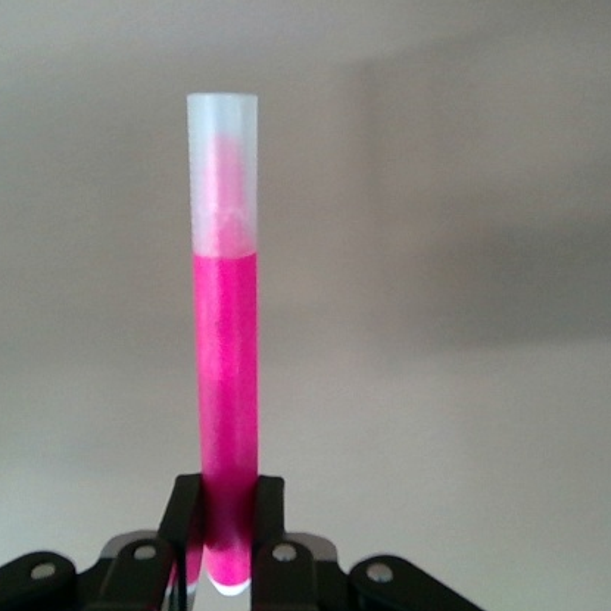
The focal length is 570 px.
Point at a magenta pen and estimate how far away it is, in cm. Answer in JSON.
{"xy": [223, 119], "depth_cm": 12.6}
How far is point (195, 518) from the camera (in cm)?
14.1
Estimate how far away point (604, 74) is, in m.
0.17
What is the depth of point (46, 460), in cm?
37.2
